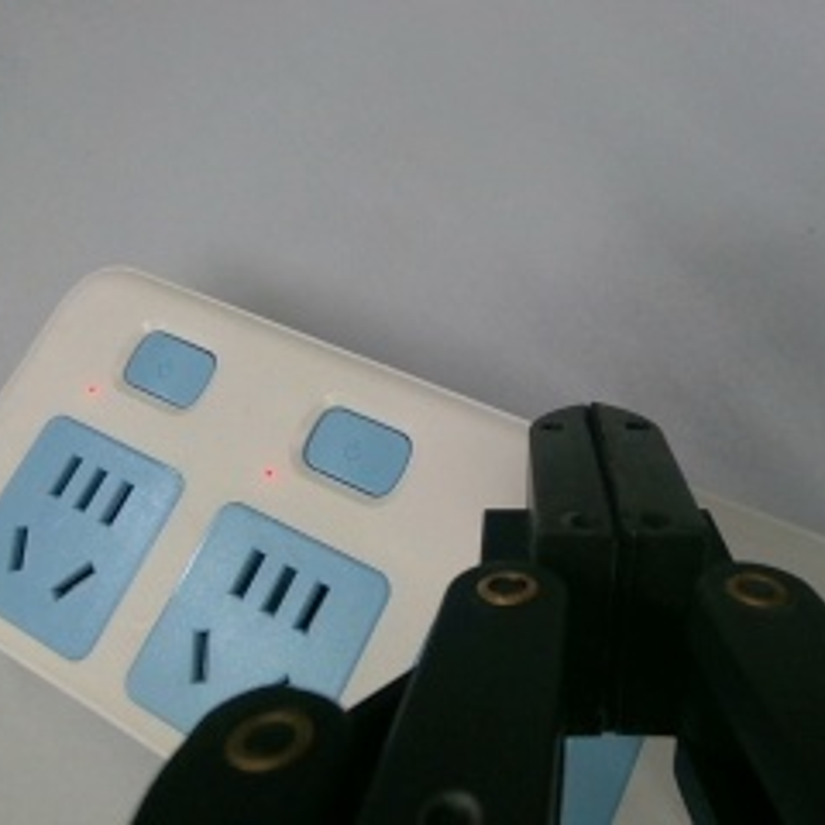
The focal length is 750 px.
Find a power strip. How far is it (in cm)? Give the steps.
Position in the image: (194, 534)
Edge pixels: (92, 706), (328, 347)
Size in pixels = √((328 − 92)² + (706 − 347)²) = 430 px
Actual size ≈ 6.9 cm
Depth = focal length × actual size ÷ size in pixels = 750 × 6.9 ÷ 430 = 12.0 cm
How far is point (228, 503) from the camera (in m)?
0.125
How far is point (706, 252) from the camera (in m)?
0.154
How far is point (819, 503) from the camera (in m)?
0.134
